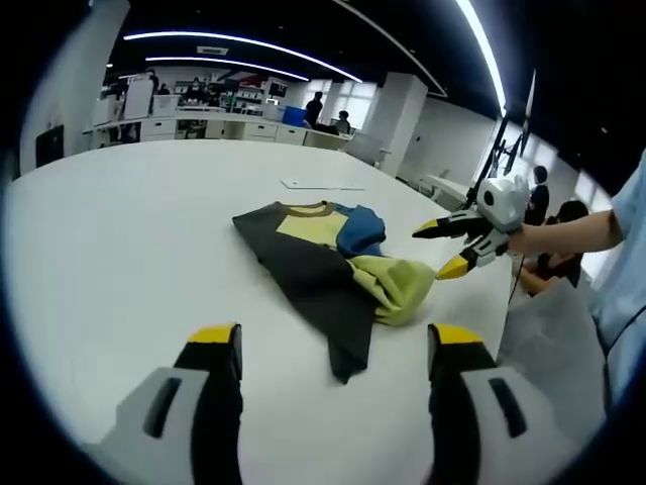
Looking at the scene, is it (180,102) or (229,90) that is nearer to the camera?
(180,102)

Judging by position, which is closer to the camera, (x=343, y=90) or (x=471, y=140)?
(x=471, y=140)

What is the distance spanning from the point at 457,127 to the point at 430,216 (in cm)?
499.2

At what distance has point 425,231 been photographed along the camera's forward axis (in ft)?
1.077

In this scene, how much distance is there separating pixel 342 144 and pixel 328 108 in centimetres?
390.2

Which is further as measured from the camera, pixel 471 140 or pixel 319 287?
pixel 471 140

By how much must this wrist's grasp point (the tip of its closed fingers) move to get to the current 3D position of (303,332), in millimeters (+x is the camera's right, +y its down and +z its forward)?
(-28, 49, 79)

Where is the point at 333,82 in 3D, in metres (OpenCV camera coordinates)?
(0.038, -5.059, 5.640)

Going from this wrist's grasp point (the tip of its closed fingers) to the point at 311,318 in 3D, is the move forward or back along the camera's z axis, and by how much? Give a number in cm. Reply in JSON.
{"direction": "forward", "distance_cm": 9.5}

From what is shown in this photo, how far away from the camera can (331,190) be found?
1.991 feet

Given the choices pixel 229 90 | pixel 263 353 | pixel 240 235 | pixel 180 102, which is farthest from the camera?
pixel 229 90

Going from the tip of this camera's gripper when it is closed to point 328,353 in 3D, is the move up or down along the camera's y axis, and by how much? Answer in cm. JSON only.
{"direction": "down", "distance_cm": 6.5}

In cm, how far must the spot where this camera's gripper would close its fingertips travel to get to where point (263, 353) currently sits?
9.5

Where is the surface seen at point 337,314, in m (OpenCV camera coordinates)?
(0.006, 0.086, 0.226)

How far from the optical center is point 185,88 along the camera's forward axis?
339.4cm

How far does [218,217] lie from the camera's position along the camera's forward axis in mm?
325

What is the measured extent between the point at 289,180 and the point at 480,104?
5.253 meters

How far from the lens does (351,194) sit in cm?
62.5

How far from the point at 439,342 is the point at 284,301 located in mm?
182

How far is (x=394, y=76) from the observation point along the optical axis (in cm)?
365.2

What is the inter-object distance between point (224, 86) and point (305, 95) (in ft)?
10.351

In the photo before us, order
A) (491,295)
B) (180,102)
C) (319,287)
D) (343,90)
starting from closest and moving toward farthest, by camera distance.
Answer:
(319,287) → (491,295) → (180,102) → (343,90)

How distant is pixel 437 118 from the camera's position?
432.6 centimetres

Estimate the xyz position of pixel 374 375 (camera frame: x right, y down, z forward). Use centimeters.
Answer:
(4.3, 14.0, 17.9)

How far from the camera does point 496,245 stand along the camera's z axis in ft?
0.788

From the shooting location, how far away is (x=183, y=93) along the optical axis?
342.2 centimetres

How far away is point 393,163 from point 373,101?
1996 millimetres
